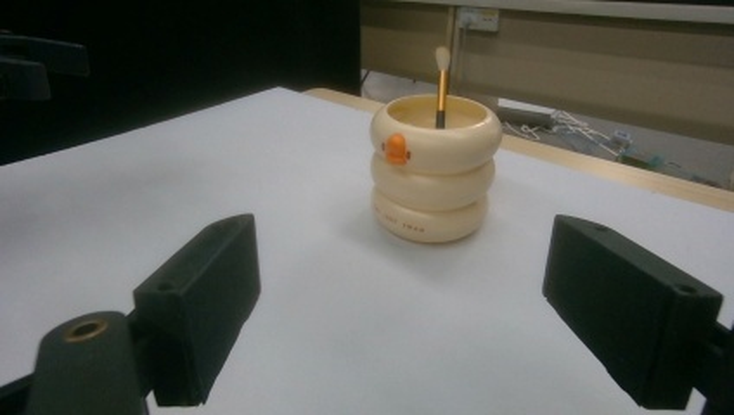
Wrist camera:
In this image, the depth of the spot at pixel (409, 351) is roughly 23.1 cm.
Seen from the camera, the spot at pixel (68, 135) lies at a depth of 72.4 cm.
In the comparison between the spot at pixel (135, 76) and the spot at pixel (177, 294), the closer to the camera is the spot at pixel (177, 294).
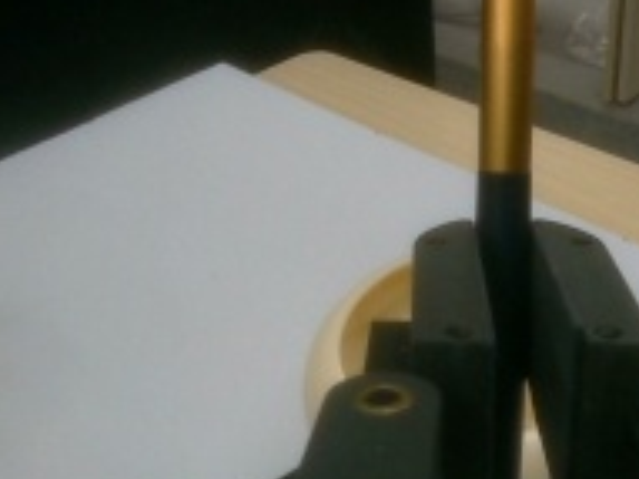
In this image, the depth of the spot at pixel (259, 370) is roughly 35.7 cm.
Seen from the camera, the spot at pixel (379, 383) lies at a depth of 7.0 cm.
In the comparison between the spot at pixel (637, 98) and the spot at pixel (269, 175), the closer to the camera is the spot at pixel (269, 175).
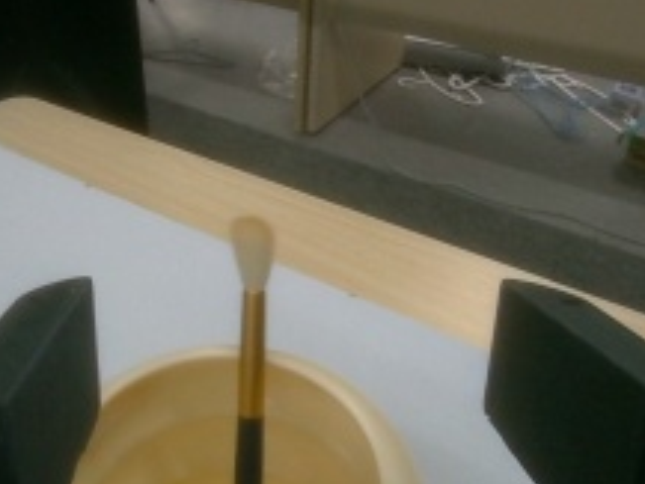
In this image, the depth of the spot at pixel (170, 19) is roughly 251.3 cm.
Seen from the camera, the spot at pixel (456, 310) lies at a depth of 38.0 cm.
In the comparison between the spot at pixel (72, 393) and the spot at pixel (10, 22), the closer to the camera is the spot at pixel (72, 393).
